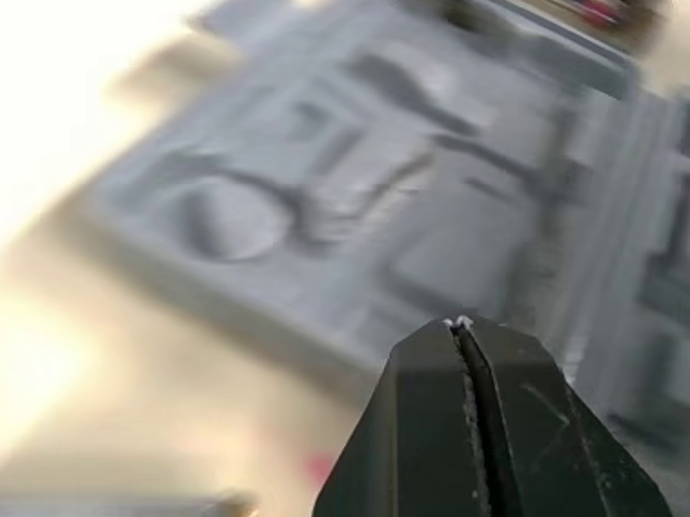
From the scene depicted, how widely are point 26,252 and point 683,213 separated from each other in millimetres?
199

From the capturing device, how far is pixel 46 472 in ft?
0.494

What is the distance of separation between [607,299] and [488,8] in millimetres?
152

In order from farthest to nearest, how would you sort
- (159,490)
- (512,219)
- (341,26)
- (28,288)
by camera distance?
(341,26) → (512,219) → (28,288) → (159,490)

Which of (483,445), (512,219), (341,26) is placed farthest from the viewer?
(341,26)

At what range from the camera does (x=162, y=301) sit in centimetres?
18.5

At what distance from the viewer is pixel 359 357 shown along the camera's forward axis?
16.7cm

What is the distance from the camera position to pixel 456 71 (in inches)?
10.92

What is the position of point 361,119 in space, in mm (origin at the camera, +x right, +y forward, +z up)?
(6, 243, 47)

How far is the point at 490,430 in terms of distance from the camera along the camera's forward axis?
6.7cm

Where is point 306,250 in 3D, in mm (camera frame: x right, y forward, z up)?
(-10, 198, 2)

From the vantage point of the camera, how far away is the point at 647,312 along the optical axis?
207 mm

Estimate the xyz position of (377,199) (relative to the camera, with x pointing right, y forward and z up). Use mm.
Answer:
(10, 218, 18)

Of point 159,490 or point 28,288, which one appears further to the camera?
point 28,288

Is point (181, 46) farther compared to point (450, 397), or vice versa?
point (181, 46)

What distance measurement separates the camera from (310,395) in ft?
0.573

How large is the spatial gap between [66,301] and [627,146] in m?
0.188

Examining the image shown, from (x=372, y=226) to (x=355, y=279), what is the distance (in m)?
0.022

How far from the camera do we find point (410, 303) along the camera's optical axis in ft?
0.634

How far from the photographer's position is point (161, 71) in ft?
0.816

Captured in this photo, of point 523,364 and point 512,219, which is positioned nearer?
point 523,364

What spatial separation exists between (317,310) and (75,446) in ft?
0.211

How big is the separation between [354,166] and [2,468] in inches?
5.02
